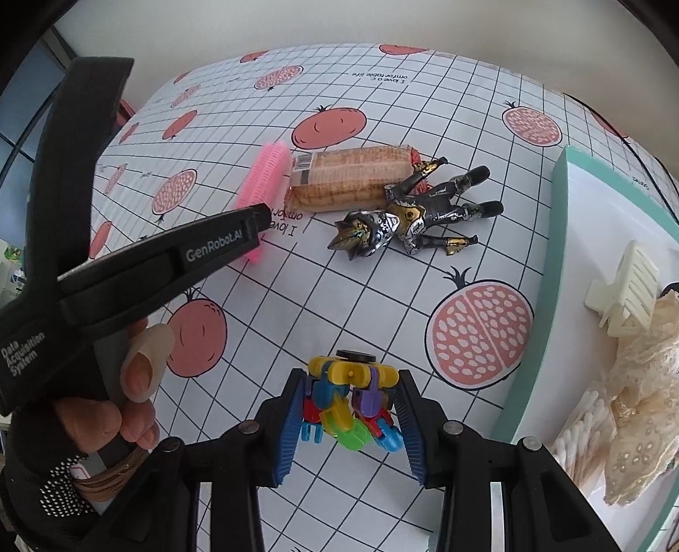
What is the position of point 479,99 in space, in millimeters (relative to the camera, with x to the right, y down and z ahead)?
(153, -205, 229)

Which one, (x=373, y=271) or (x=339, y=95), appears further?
(x=339, y=95)

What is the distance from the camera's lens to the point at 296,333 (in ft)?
0.596

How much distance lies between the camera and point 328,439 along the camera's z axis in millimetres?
150

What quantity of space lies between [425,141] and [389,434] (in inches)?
9.17

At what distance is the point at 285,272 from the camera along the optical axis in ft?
0.662

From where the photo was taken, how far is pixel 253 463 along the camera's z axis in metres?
0.060

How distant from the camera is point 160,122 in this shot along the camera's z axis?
45.4 centimetres

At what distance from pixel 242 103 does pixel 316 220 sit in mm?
291

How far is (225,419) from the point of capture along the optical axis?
0.559ft

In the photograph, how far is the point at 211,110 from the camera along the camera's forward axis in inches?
14.51

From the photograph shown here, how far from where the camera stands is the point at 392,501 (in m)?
0.124

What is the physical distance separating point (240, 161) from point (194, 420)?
26.4cm

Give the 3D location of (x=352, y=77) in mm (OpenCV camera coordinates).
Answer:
(15, -269, 293)

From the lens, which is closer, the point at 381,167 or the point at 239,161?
the point at 381,167

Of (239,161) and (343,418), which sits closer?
(343,418)

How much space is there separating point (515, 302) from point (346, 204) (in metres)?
0.140
